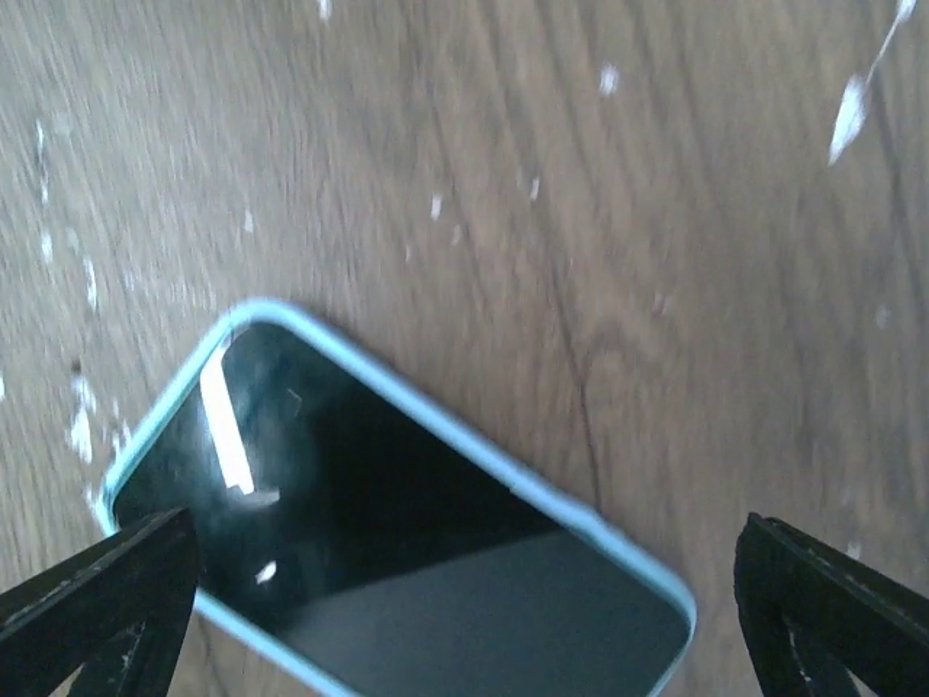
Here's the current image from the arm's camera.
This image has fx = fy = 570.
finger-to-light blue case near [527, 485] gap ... 54mm.
